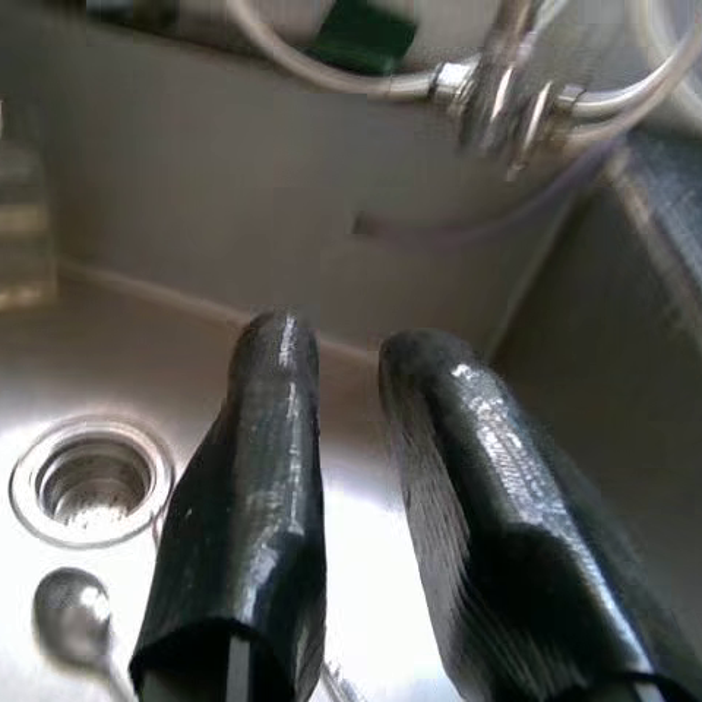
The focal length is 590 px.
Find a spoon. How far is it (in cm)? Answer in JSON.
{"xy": [75, 609], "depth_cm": 33.4}
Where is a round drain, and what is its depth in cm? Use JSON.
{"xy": [89, 480], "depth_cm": 41.4}
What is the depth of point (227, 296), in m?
0.519
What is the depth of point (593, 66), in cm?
37.6
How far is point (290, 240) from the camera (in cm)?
47.1
